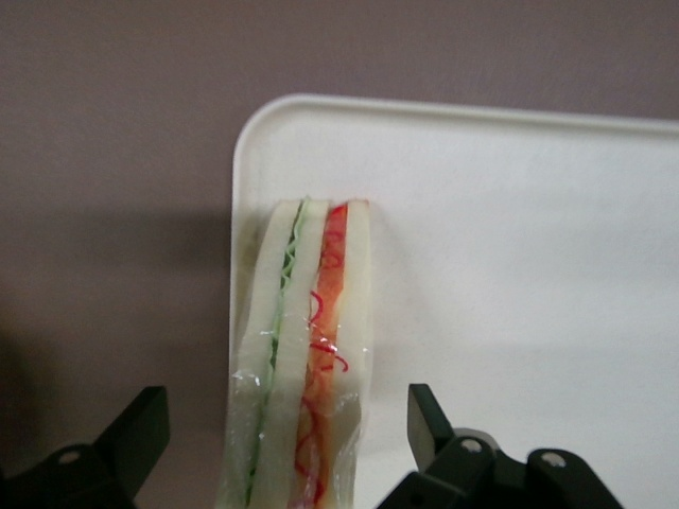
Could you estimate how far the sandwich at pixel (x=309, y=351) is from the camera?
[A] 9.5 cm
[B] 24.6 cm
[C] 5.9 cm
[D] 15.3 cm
D
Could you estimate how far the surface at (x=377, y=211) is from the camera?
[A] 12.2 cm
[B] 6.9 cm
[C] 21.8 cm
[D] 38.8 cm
C
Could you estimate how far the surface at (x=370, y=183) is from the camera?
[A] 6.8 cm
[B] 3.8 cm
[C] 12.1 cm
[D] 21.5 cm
D
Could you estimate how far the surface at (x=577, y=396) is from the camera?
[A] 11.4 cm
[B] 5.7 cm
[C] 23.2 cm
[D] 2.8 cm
C
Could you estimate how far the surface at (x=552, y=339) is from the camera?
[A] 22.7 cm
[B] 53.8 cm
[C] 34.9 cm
A
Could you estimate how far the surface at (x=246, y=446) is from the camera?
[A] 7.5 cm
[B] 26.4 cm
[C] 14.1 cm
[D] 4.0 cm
C
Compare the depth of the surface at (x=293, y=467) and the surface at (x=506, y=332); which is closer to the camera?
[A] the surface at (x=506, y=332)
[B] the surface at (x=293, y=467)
B
